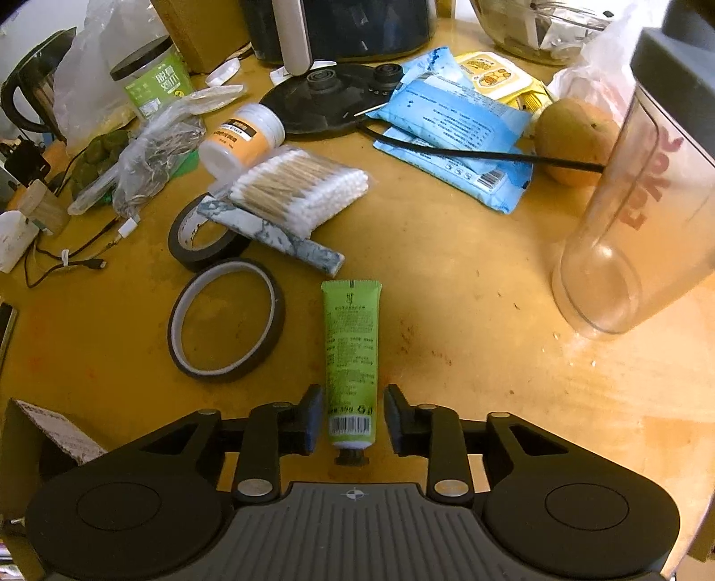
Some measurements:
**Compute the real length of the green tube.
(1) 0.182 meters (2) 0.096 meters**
(2) 0.096 meters

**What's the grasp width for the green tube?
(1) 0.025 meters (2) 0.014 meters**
(1) 0.025 meters

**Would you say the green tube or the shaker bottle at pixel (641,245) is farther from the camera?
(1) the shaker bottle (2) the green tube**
(2) the green tube

